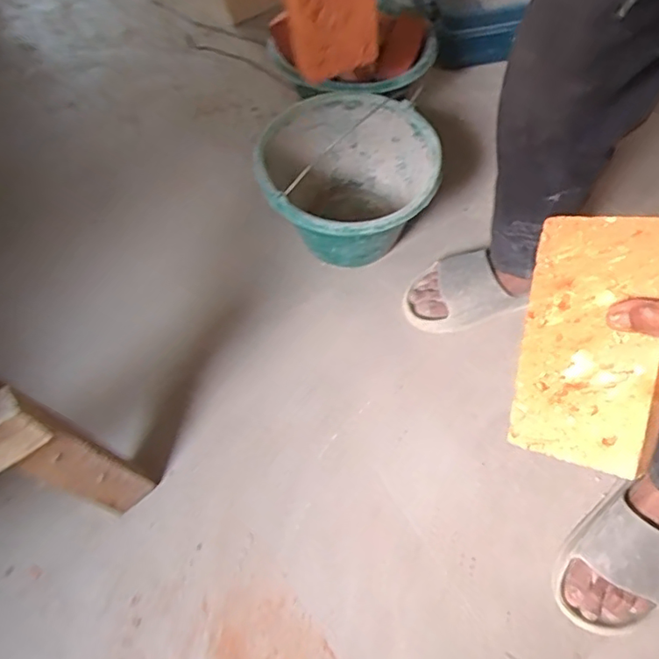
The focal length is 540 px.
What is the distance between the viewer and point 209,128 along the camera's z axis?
104.3cm

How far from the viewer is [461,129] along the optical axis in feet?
3.320

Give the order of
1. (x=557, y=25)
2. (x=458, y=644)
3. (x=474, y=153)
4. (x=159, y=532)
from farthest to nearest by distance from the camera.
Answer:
1. (x=474, y=153)
2. (x=159, y=532)
3. (x=458, y=644)
4. (x=557, y=25)

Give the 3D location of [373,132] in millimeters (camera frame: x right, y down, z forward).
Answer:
(72, -319, 870)

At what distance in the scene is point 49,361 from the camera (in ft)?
3.687

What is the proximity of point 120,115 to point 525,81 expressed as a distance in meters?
0.915

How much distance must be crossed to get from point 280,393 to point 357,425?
119 millimetres

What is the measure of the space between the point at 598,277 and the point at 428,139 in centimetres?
45.6

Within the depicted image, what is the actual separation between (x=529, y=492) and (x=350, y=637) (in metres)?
0.291

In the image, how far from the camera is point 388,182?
906mm

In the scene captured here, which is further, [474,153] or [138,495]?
[474,153]

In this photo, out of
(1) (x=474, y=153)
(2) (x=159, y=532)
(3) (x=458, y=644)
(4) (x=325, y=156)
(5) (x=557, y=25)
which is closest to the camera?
(5) (x=557, y=25)

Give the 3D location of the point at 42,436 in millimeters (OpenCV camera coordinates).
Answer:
(-266, 100, 497)

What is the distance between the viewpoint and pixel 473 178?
38.28 inches

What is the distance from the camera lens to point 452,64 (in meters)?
1.034

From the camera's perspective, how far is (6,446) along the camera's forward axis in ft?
1.575

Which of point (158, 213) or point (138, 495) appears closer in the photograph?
point (138, 495)

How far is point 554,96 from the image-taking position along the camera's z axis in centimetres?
46.5

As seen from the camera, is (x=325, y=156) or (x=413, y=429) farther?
(x=325, y=156)

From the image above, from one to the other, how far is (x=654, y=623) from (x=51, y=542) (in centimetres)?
75.0

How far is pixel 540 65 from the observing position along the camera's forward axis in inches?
17.65

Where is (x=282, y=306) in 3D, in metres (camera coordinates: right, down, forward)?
(-0.075, -0.037, 0.856)

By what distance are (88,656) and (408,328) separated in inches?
23.49
